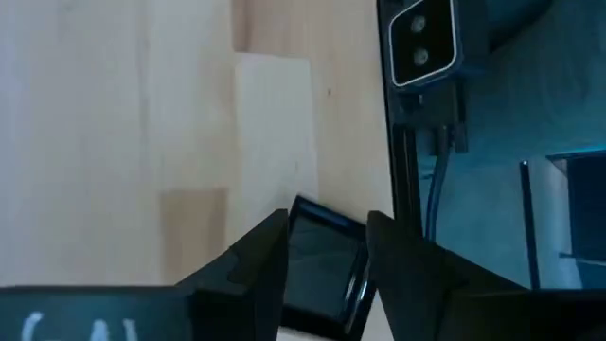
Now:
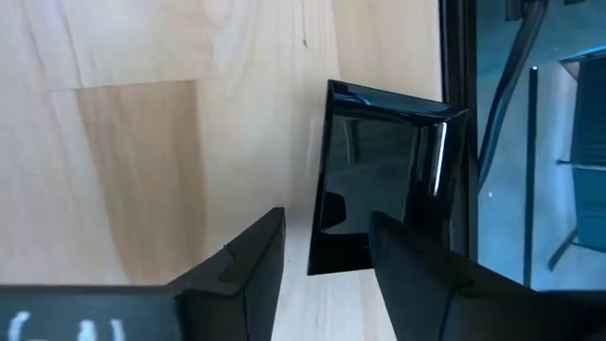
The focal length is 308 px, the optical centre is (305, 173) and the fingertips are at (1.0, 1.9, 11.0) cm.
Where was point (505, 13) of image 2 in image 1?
[428, 150]
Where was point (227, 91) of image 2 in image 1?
[243, 195]
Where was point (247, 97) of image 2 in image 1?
[255, 198]
